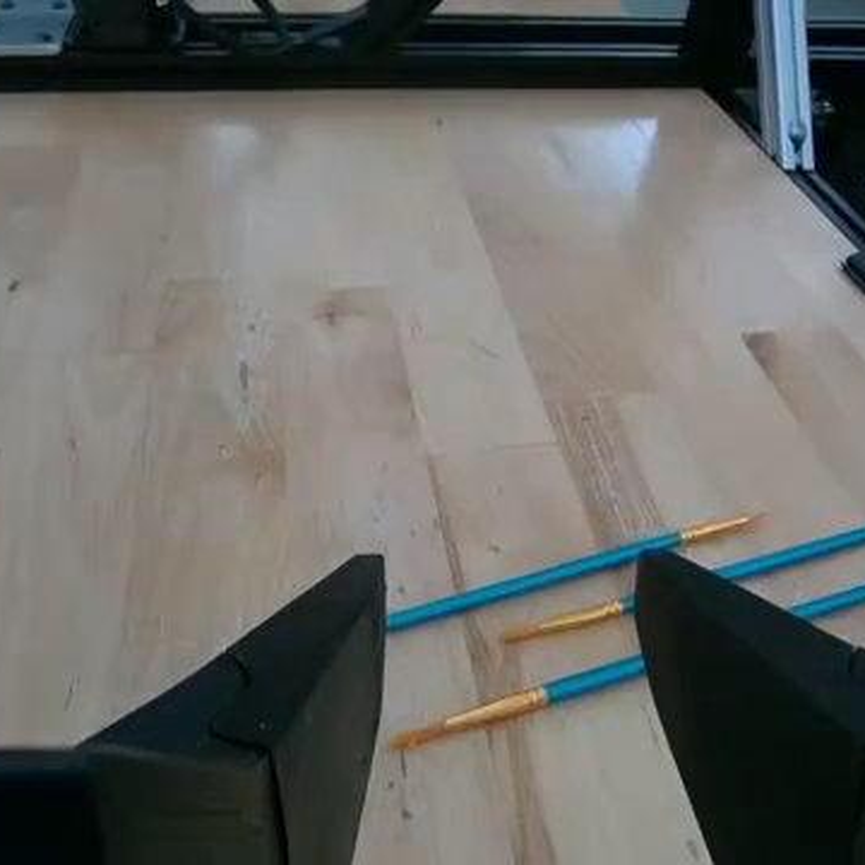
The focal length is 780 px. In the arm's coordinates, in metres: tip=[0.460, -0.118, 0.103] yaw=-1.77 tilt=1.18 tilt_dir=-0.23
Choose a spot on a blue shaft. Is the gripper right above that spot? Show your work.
Blue shaft: at (623, 671)
Spot straight below the gripper: (445, 851)
Gap right in the image ≈ 0.049 m
Gap up in the image ≈ 0.046 m
Image right, in the arm's axes = (cos(yaw), sin(yaw)) = (cos(-1.77), sin(-1.77)) = (-0.198, -0.980)
Image up, in the arm's axes = (-sin(yaw), cos(yaw)) = (0.980, -0.198)
Move = gap right × image right + gap up × image up = 0.049 × (-0.198, -0.980) + 0.046 × (0.980, -0.198) = (0.035, -0.057) m
Goal = tip + move = (0.460, -0.118) + (0.035, -0.057) = (0.495, -0.175) m
Length of the move = √(0.035² + (-0.057)²) = 0.067 m
Lined up (within 0.02 m)? 0.067 ≥ 0.02, so no
